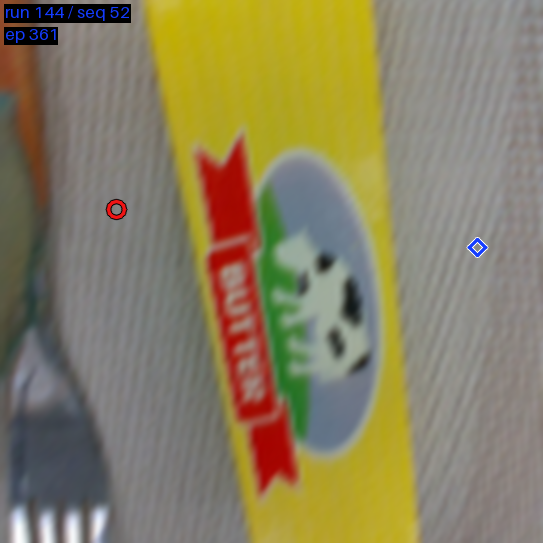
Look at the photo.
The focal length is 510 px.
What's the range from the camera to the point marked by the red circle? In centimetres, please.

13.0 cm

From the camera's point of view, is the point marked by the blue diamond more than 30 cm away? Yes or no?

No

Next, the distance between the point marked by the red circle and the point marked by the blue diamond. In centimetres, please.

9.1 cm

